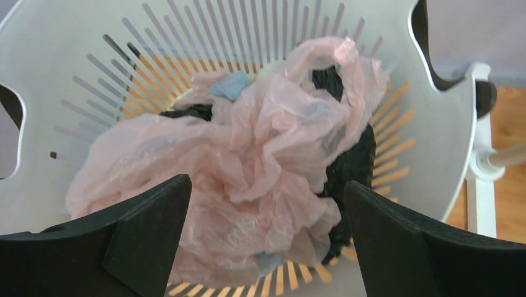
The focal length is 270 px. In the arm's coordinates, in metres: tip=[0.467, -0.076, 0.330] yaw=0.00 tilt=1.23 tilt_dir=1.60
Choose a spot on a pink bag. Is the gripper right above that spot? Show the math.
Pink bag: at (254, 156)
Spot straight below the gripper: (269, 192)
Error right in the image ~ -0.010 m
Error up in the image ~ 0.025 m
Image right, in the arm's axes = (cos(yaw), sin(yaw)) = (cos(0.00), sin(0.00)) = (1.000, 0.000)
Image up, in the arm's axes = (-sin(yaw), cos(yaw)) = (0.000, 1.000)
Move = error right * image right + error up * image up = -0.010 * (1.000, 0.000) + 0.025 * (0.000, 1.000) = (-0.010, 0.025) m
Goal = tip + move = (0.467, -0.076) + (-0.010, 0.025) = (0.457, -0.051) m
Distance to move = sqrt((-0.010)**2 + 0.025**2) = 0.027 m
Lined up (within 0.02 m)? 0.027 >= 0.02, so no
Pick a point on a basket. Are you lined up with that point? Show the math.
Basket: at (75, 72)
Spot straight below the gripper: (269, 192)
Error right in the image ~ -0.199 m
Error up in the image ~ 0.128 m
Image right, in the arm's axes = (cos(yaw), sin(yaw)) = (cos(0.00), sin(0.00)) = (1.000, 0.000)
Image up, in the arm's axes = (-sin(yaw), cos(yaw)) = (0.000, 1.000)
Move = error right * image right + error up * image up = -0.199 * (1.000, 0.000) + 0.128 * (0.000, 1.000) = (-0.199, 0.128) m
Goal = tip + move = (0.467, -0.076) + (-0.199, 0.128) = (0.268, 0.052) m
Distance to move = sqrt((-0.199)**2 + 0.128**2) = 0.237 m
Lined up (within 0.02 m)? 0.237 >= 0.02, so no
